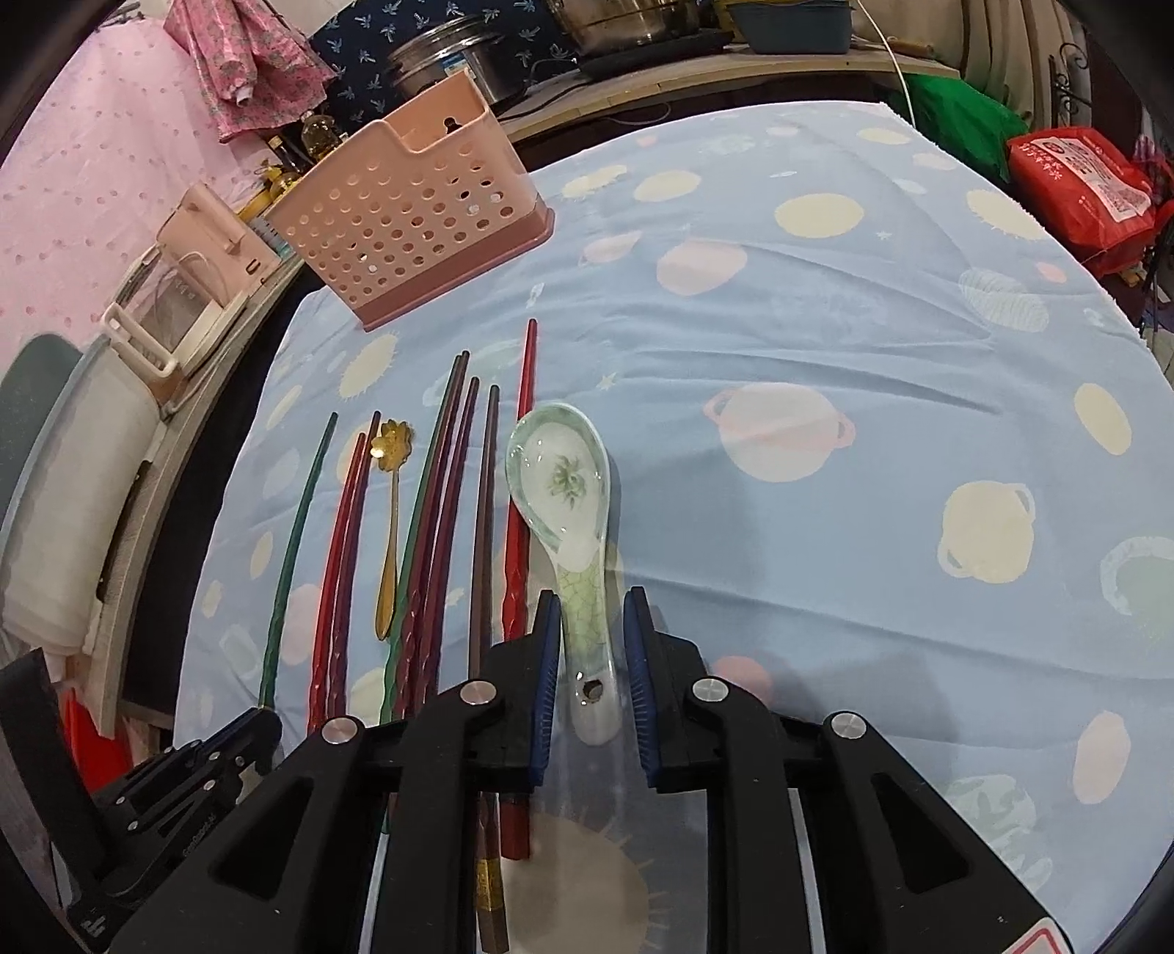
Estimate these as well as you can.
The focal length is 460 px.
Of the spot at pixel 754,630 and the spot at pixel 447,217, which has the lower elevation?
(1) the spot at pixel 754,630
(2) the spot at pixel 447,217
1
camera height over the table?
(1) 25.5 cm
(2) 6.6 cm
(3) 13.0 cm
3
